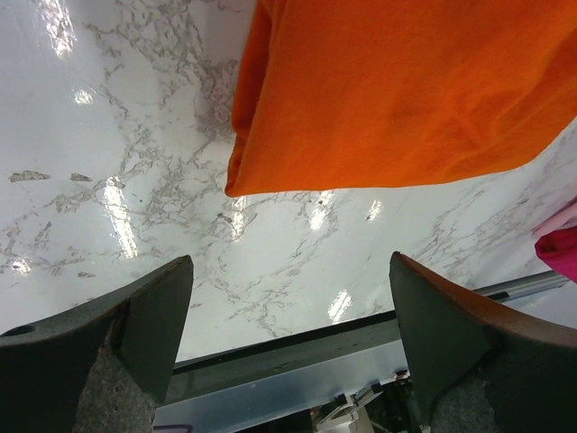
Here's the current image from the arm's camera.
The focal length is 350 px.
Q1. For alignment with the magenta cloth located at x=555, y=248, what lateral step should the arm take?
A1. 32.4 centimetres right.

Q2. Straight-line distance, gripper fingertips to the marble located at x=117, y=87?
A2. 10.3 centimetres.

Q3. Depth of the magenta cloth located at x=555, y=248 from the viewer?
A3. 43.0 centimetres.

